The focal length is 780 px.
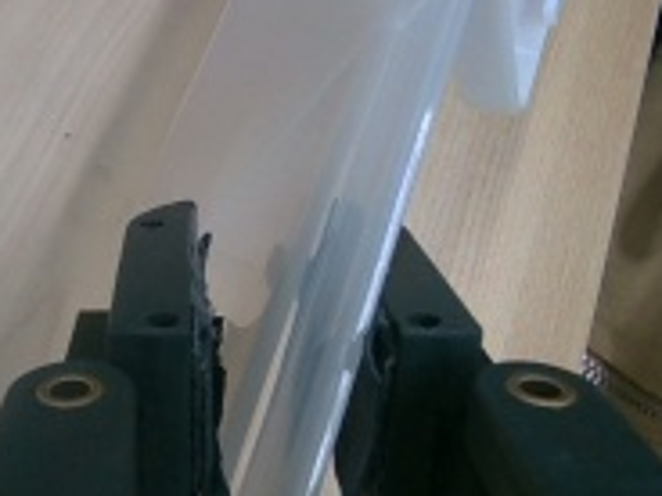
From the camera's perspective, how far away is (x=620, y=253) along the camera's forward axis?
25.6 cm

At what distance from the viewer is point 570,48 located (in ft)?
0.779

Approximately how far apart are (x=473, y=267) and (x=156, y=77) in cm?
9.1

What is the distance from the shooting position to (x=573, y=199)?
222mm

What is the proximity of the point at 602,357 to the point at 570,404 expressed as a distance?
0.177 metres

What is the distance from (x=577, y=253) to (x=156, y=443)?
0.535ft

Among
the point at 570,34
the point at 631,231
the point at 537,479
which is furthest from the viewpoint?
the point at 631,231

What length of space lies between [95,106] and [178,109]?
0.065 ft

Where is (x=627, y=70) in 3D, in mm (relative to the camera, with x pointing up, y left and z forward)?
(51, -83, 243)

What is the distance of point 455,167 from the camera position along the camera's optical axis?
21.0cm

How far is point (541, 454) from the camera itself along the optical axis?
0.215 feet

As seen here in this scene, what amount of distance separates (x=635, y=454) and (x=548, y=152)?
165 mm

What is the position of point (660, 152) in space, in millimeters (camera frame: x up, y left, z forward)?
(31, -108, 283)

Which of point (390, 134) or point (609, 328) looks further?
point (609, 328)

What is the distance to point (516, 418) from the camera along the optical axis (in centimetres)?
7.0

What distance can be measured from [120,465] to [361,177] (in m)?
0.037

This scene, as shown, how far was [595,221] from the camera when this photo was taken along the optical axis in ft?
0.729

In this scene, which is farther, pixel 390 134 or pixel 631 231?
pixel 631 231

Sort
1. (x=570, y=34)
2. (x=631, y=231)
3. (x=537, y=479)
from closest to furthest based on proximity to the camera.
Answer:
(x=537, y=479) < (x=570, y=34) < (x=631, y=231)

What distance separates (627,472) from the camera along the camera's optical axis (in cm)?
6.5

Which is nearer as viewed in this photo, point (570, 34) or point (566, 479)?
point (566, 479)

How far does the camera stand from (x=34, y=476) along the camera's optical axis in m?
0.059

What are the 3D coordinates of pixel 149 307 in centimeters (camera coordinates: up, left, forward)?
(-0.6, 1.8, 7.7)
